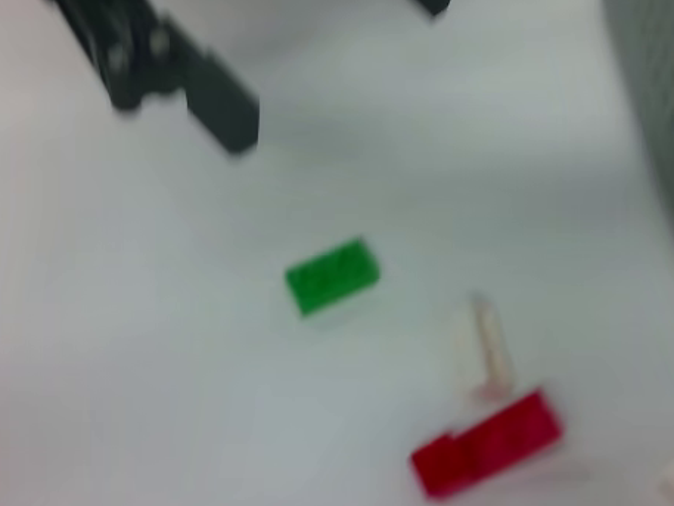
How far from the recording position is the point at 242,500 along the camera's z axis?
28.8 cm

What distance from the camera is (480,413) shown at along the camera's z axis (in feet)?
0.97

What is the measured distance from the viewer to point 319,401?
30.3 centimetres

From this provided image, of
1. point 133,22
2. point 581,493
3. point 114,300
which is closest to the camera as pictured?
point 133,22

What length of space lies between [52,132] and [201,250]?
3.41 inches

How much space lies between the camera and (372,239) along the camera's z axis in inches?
13.13

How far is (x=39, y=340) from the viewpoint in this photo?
1.061ft

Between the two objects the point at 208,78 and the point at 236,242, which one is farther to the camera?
the point at 236,242

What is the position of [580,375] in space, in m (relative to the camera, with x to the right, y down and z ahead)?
(0.083, 0.042, 0.301)

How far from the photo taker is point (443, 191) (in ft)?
1.12

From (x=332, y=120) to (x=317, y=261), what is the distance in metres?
0.07

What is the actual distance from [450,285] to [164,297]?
10.4cm

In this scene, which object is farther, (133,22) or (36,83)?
(36,83)

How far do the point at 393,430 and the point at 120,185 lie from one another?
14.7 cm

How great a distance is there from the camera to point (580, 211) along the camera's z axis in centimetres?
33.2

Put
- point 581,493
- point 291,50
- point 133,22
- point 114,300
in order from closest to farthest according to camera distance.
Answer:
1. point 133,22
2. point 581,493
3. point 114,300
4. point 291,50

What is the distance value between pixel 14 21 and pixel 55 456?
0.666ft

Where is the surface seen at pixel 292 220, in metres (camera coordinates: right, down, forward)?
(-0.017, -0.012, 0.341)

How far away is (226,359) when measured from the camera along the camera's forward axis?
314mm

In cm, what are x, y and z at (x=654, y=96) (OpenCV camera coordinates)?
(11.1, -5.5, 31.3)

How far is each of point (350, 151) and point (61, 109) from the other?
122 millimetres

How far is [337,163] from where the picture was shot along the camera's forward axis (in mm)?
352
